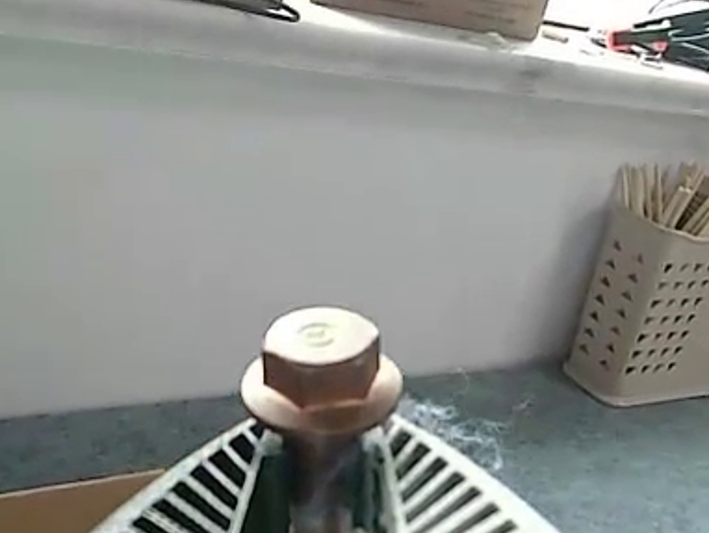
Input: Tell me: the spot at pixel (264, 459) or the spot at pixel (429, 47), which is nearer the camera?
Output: the spot at pixel (264, 459)
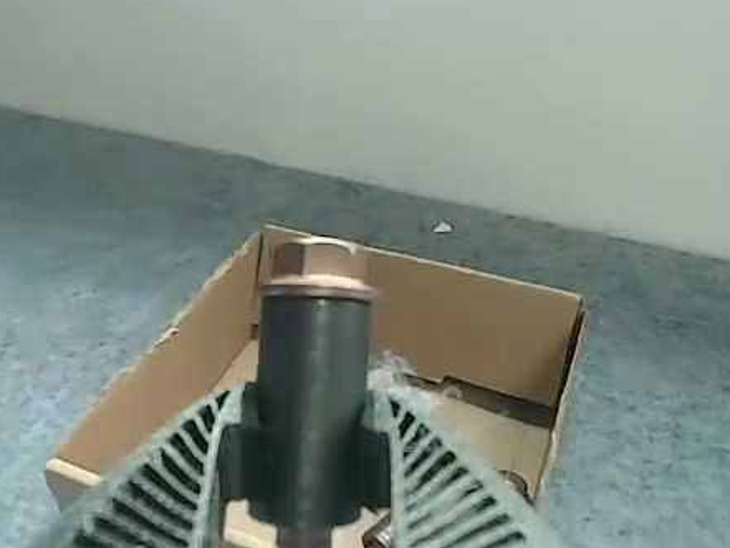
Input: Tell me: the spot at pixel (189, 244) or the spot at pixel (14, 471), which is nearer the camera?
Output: the spot at pixel (14, 471)
